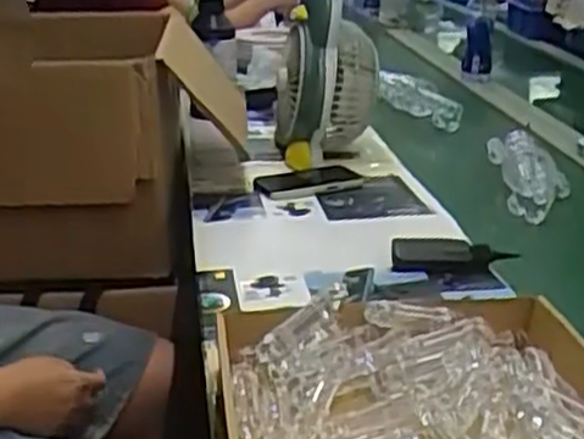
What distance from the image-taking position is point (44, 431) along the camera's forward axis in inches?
39.04

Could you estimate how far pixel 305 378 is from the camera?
754 millimetres

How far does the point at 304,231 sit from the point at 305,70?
0.354 m

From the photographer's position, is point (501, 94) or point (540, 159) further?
point (501, 94)

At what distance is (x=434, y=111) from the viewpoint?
175.6cm

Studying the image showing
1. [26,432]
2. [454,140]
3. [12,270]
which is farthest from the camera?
[454,140]

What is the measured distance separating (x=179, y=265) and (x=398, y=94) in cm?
75.7

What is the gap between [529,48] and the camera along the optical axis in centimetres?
245.3

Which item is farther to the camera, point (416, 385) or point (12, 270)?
point (12, 270)

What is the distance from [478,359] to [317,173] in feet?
2.052

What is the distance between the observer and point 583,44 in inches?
95.61

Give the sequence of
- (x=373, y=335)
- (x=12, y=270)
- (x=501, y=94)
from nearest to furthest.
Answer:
(x=373, y=335)
(x=12, y=270)
(x=501, y=94)

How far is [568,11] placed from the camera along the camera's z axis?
243.5 centimetres

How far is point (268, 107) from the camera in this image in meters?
1.822

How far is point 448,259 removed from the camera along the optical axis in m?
1.036

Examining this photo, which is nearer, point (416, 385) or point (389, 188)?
point (416, 385)

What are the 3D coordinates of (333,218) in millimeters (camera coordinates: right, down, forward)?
(56, -1, 1210)

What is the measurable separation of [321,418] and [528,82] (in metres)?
1.969

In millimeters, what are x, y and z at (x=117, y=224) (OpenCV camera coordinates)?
(-238, 7, 1234)

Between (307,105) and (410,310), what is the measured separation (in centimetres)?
71.8

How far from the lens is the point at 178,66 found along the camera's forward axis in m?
1.327

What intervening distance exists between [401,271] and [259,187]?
0.336 meters

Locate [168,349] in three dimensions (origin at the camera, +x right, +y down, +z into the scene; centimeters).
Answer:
(-16.4, 17.3, 120.6)
